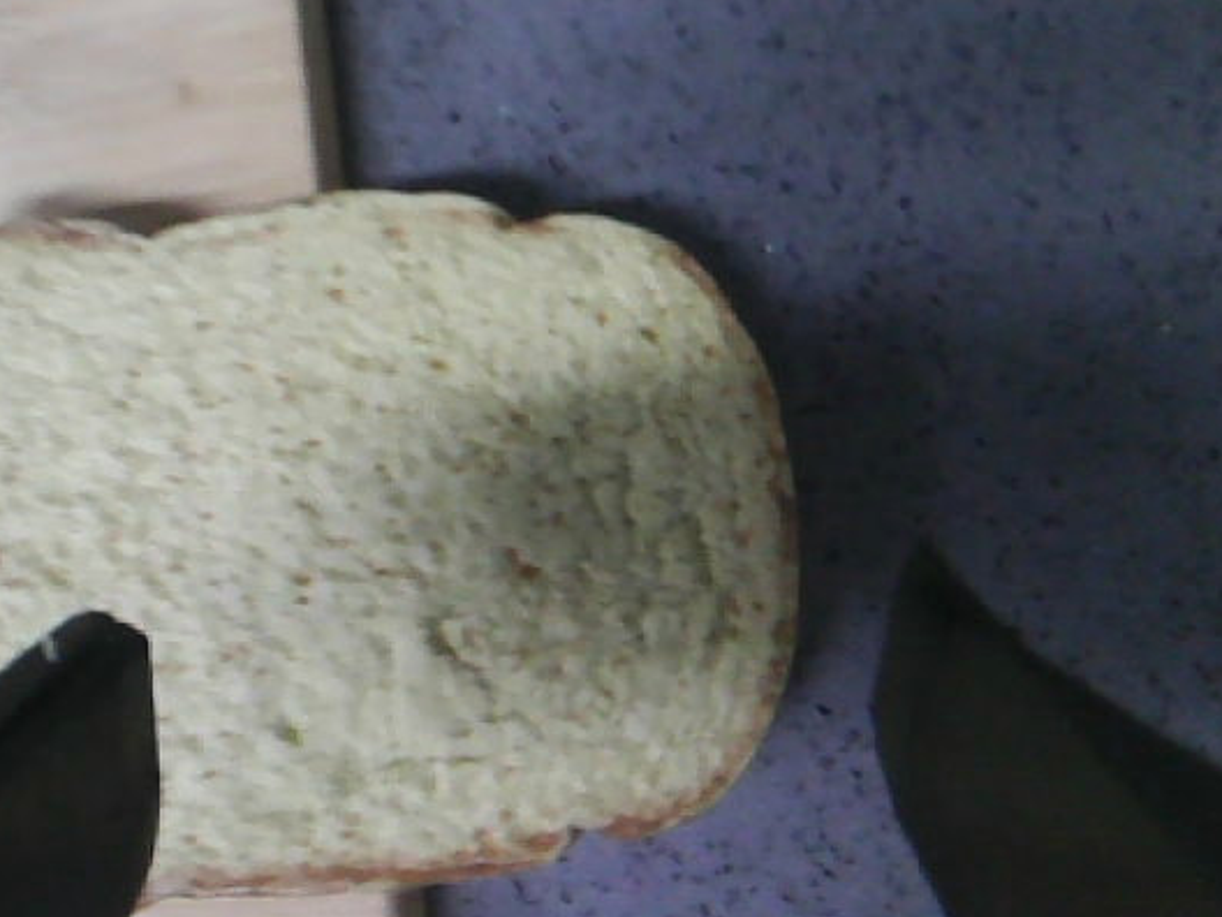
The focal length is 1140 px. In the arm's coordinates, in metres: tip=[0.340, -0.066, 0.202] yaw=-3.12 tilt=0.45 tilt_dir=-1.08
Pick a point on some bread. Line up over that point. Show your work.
Bread: pixel (424, 475)
Going straight down, the gripper lands at: (604, 587)
Error right in the picture ≈ -0.029 m
Error up in the picture ≈ 0.019 m
Picture right, in the arm's axes = (cos(yaw), sin(yaw)) = (cos(-3.12), sin(-3.12)) = (-1.000, -0.022)
Picture up, in the arm's axes = (-sin(yaw), cos(yaw)) = (0.022, -1.000)
Move = error right × picture right + error up × picture up = -0.029 × (-1.000, -0.022) + 0.019 × (0.022, -1.000) = (0.029, -0.018) m
Goal = tip + move = (0.340, -0.066) + (0.029, -0.018) = (0.369, -0.084) m
Distance to move = √(0.029² + (-0.018)²) = 0.034 m
Lined up to begin with (within 0.02 m)? 0.034 ≥ 0.02, so no
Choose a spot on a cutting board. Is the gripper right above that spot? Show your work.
Cutting board: pixel (105, 47)
Going straight down, the gripper lands at: (604, 587)
Error right in the picture ≈ -0.091 m
Error up in the picture ≈ 0.098 m
Picture right, in the arm's axes = (cos(yaw), sin(yaw)) = (cos(-3.12), sin(-3.12)) = (-1.000, -0.022)
Picture up, in the arm's axes = (-sin(yaw), cos(yaw)) = (0.022, -1.000)
Move = error right × picture right + error up × picture up = -0.091 × (-1.000, -0.022) + 0.098 × (0.022, -1.000) = (0.093, -0.096) m
Goal = tip + move = (0.340, -0.066) + (0.093, -0.096) = (0.433, -0.162) m
Distance to move = √(0.093² + (-0.096)²) = 0.134 m
Lined up (within 0.02 m)? 0.134 ≥ 0.02, so no
